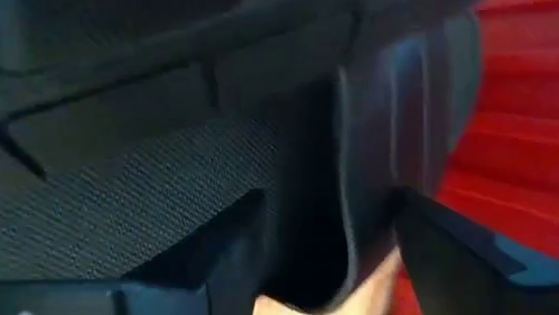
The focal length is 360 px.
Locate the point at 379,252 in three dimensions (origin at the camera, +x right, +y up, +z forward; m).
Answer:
(0.030, -0.029, 0.109)

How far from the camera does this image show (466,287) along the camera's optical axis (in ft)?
0.23

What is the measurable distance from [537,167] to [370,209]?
14.8cm

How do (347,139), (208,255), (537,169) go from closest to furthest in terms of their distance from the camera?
(208,255) < (347,139) < (537,169)

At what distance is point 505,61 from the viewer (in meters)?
0.21

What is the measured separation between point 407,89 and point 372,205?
3.7 cm

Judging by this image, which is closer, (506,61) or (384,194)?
(384,194)

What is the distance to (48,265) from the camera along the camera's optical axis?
0.10m

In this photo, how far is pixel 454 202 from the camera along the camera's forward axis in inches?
8.74

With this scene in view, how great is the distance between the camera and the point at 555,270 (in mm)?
59

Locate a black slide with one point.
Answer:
[160,185]

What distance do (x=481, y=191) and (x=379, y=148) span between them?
146mm

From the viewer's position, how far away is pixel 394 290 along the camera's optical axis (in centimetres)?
20.0

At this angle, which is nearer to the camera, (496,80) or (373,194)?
(373,194)

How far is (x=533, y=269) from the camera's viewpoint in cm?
6.0

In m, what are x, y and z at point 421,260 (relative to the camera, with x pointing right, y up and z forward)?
(0.034, -0.025, 0.087)

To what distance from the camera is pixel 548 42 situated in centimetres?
19.0

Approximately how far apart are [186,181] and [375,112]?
6.0cm
